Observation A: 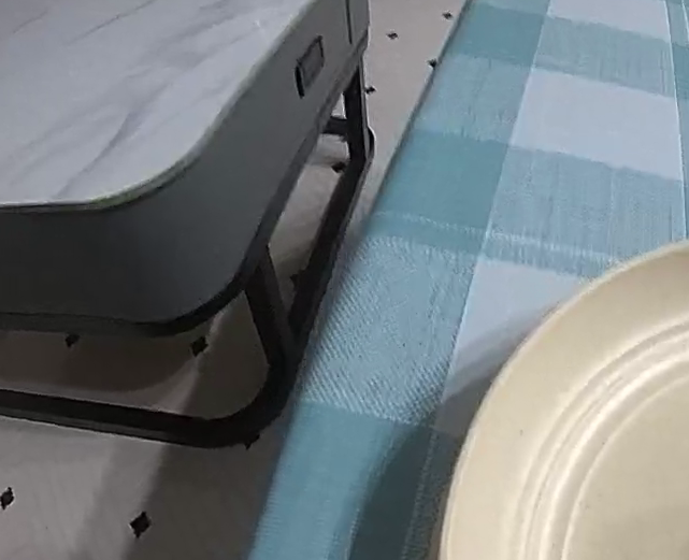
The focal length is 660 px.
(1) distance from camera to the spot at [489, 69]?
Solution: 12.6 inches
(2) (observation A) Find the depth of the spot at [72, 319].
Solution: 21.1 inches
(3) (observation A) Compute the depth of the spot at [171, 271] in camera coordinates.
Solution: 19.3 inches
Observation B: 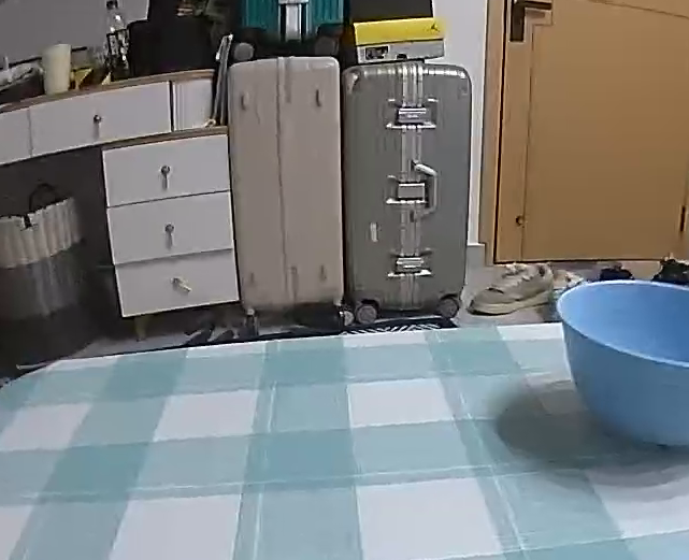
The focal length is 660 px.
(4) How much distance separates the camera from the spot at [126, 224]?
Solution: 68.7 inches
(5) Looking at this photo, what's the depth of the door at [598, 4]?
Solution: 86.0 inches
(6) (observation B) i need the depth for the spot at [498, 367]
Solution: 21.9 inches
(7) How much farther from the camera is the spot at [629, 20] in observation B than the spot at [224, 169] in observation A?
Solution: 67.6 inches
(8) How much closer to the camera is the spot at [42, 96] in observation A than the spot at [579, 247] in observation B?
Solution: 75.3 inches
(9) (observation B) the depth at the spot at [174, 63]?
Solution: 66.3 inches
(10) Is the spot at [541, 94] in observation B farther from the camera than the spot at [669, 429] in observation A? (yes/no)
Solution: yes
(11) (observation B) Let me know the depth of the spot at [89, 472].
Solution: 17.0 inches
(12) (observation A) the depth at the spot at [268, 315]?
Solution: 25.6 inches
